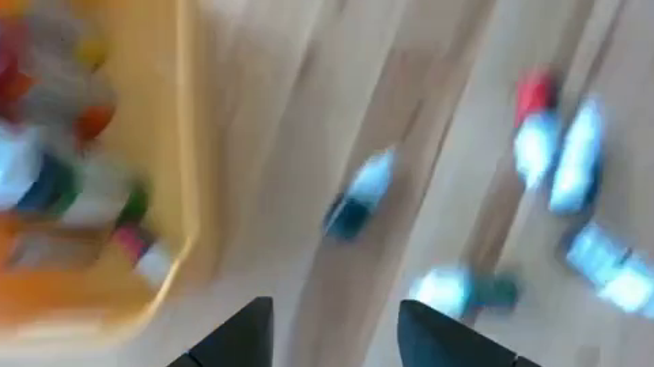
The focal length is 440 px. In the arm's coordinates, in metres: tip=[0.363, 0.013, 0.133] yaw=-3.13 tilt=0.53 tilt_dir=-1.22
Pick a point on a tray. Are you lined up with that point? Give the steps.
Tray: pixel (70, 291)
Where the gripper would land: (370, 318)
Gap right in the image ≈ -0.164 m
Gap up in the image ≈ 0.016 m
Image right, in the arm's axes = (cos(yaw), sin(yaw)) = (cos(-3.13), sin(-3.13)) = (-1.000, -0.012)
Image up, in the arm's axes = (-sin(yaw), cos(yaw)) = (0.012, -1.000)
Move = gap right * image right + gap up * image up = -0.164 * (-1.000, -0.012) + 0.016 * (0.012, -1.000) = (0.164, -0.014) m
Goal = tip + move = (0.363, 0.013) + (0.164, -0.014) = (0.527, -0.001) m
Distance to move = sqrt(0.164^2 + (-0.014)^2) = 0.165 m
Lined up (within 0.02 m)? 0.165 >= 0.02, so no
